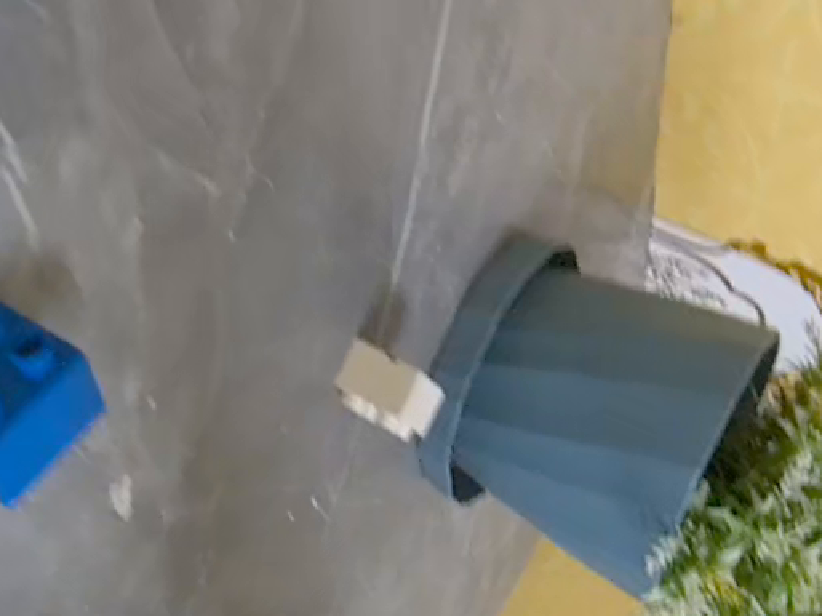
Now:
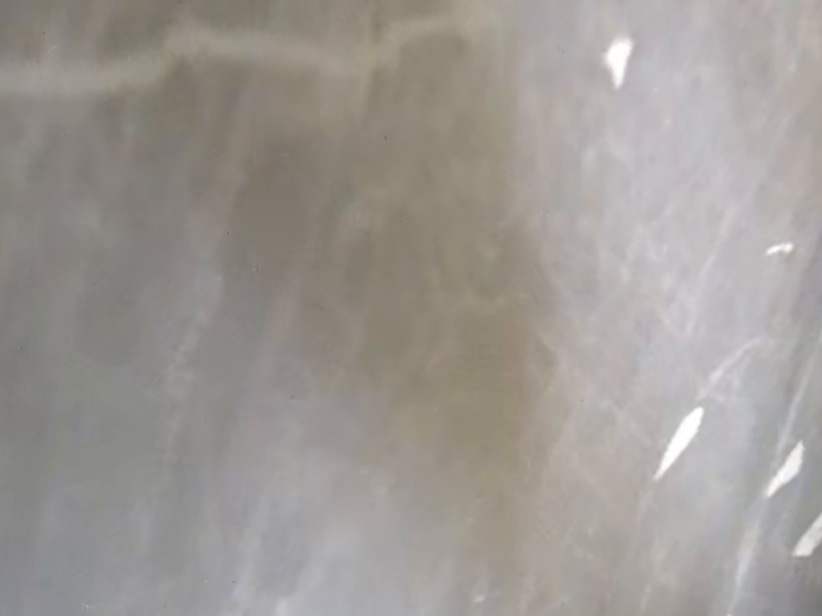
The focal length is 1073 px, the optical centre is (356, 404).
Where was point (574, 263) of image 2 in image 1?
out of view
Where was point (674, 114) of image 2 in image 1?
out of view
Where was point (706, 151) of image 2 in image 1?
out of view
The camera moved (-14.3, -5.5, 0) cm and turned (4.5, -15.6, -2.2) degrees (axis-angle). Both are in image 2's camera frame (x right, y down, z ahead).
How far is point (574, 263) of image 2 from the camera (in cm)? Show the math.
Same point in image 1: out of view, so can't triangulate
Estimated depth ≈ 11.6 cm
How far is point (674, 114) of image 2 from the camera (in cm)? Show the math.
Same point in image 1: out of view, so can't triangulate
Estimated depth ≈ 11.8 cm
